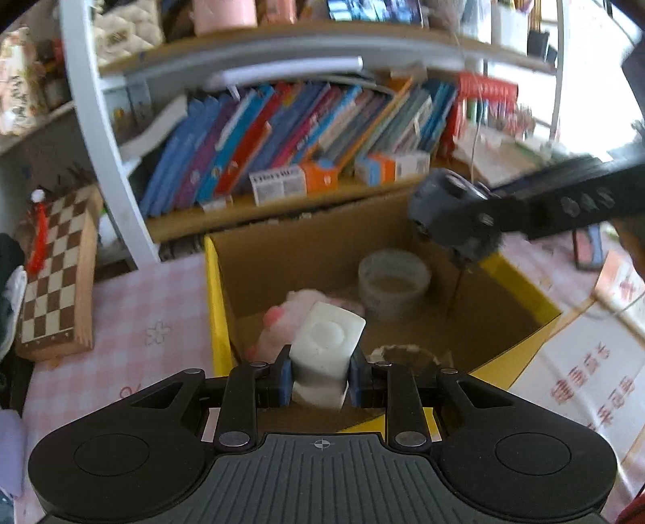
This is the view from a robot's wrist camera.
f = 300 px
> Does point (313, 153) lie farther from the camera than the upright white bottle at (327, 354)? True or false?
true
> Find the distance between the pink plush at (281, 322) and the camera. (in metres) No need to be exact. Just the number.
0.23
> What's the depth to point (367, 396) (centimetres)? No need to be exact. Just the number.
9
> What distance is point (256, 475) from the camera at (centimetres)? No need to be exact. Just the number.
5
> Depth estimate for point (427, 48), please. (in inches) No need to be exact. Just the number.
18
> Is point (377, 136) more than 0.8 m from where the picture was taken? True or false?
false
